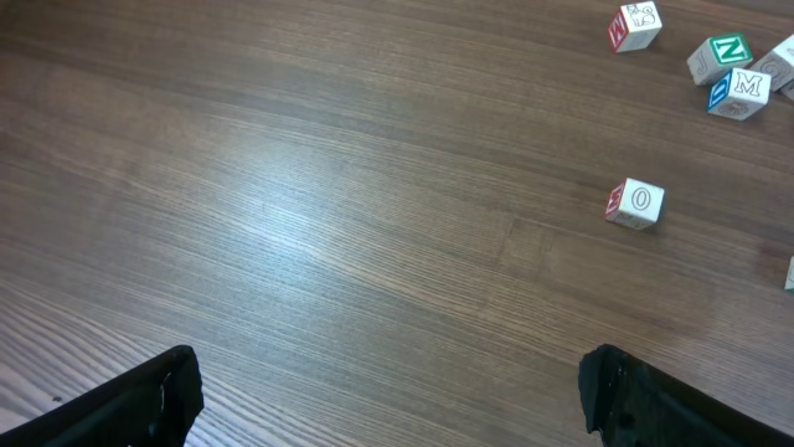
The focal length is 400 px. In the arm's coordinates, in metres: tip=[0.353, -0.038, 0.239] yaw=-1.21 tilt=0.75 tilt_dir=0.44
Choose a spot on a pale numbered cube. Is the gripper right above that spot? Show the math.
Pale numbered cube: at (740, 91)
Going straight down, the gripper lands at: (418, 353)
Error right in the picture ~ 0.288 m
Error up in the picture ~ 0.222 m
Picture right, in the arm's axes = (cos(yaw), sin(yaw)) = (cos(-1.21), sin(-1.21)) = (0.353, -0.936)
Picture up, in the arm's axes = (-sin(yaw), cos(yaw)) = (0.936, 0.353)
Move = error right * picture right + error up * picture up = 0.288 * (0.353, -0.936) + 0.222 * (0.936, 0.353) = (0.309, -0.191) m
New position = tip + move = (0.353, -0.038) + (0.309, -0.191) = (0.662, -0.229) m
Distance to move = sqrt(0.309**2 + (-0.191)**2) = 0.363 m
Lined up (within 0.02 m)? 0.363 >= 0.02, so no
